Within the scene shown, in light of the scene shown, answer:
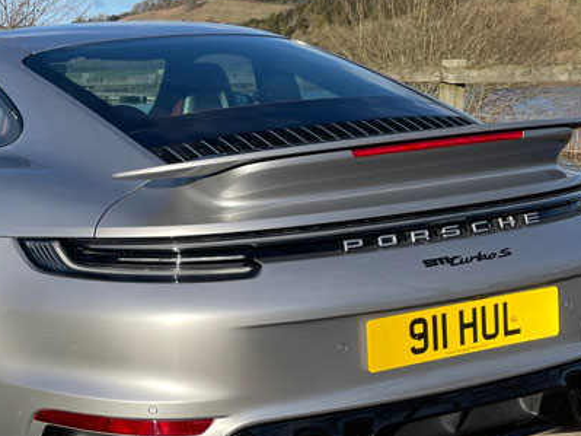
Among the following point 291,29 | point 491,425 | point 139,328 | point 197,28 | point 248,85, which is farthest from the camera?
point 291,29

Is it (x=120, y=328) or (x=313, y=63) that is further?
(x=313, y=63)

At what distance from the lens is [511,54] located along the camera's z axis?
12.7 meters

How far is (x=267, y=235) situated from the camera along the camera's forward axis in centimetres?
188

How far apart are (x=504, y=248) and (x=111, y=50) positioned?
4.85ft

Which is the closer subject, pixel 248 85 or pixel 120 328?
pixel 120 328

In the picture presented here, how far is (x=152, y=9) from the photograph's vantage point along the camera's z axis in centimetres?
2835

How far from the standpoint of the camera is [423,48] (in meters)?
12.1

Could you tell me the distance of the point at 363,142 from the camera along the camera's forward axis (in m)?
2.01

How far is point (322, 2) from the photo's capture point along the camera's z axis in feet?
41.8

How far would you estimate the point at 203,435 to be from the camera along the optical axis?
1833 millimetres

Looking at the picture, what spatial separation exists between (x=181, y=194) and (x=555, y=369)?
3.43 feet

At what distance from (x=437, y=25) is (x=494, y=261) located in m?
10.4

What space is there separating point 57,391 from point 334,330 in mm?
655

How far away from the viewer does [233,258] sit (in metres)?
1.85

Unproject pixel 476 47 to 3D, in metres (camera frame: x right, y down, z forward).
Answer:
(2.59, -2.38, 12.21)

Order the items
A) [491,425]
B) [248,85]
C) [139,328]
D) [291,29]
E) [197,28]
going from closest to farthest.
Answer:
[139,328] → [491,425] → [248,85] → [197,28] → [291,29]

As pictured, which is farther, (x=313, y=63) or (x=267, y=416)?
(x=313, y=63)

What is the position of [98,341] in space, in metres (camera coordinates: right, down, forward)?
(-0.43, 0.28, 1.85)

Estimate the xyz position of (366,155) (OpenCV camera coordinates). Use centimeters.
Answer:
(18, -15, 202)

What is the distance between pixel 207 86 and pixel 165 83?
0.13 metres

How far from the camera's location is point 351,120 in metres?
2.43

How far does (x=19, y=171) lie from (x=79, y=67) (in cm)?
52
